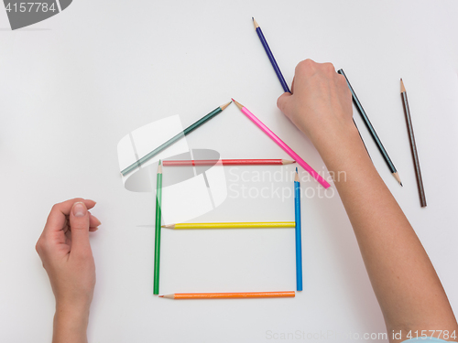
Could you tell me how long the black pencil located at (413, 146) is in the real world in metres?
0.179 m.
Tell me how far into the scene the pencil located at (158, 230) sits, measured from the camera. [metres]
0.499 m.
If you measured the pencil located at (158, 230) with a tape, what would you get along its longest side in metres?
0.176 m.
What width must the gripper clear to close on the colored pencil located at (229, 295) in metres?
0.007 m.
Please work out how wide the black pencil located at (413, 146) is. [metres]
0.008 m.
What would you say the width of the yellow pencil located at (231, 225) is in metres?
0.007 m.
